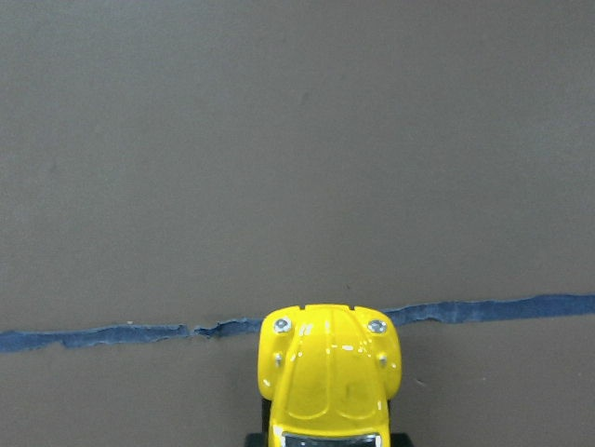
range the surface at (x=462, y=169) to the surface at (x=559, y=201) - 46 mm.
the surface at (x=559, y=201) observed depth - 199 mm.
range to the surface at (x=442, y=341) - 189 mm.
the surface at (x=329, y=231) z distance from camera - 199 mm.
distance the surface at (x=551, y=230) to the surface at (x=497, y=294) - 39 mm.
d_depth(the surface at (x=497, y=294), the surface at (x=288, y=329)) - 50 mm.
d(the surface at (x=329, y=231), the surface at (x=288, y=329)) - 68 mm.
